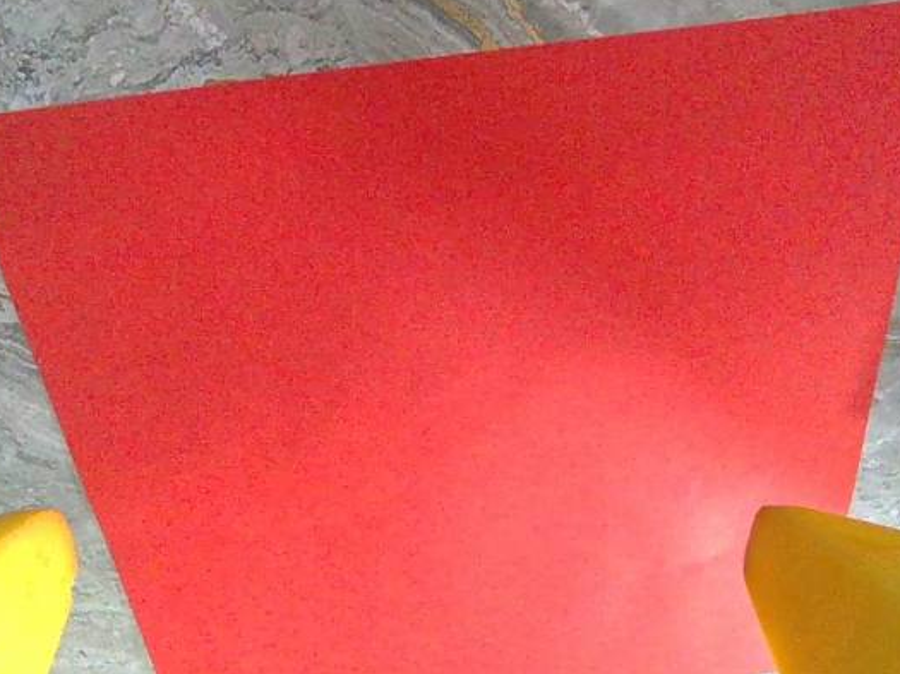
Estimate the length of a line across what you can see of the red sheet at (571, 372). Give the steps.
Real size: about 18.8 cm
Edge pixels: (67, 434), (882, 334)
Apparent size = sqrt((882 - 67)^2 + (434 - 334)^2) = 821 px
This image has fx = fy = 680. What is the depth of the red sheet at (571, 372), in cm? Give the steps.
Depth = focal length * real size / apparent size = 680 * 18.8 / 821 = 15.6 cm
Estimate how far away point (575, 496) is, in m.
0.168
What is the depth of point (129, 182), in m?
0.127
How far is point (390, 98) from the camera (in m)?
0.125
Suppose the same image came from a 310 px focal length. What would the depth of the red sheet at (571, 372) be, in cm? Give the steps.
Depth = focal length * real size / apparent size = 310 * 18.8 / 821 = 7.1 cm
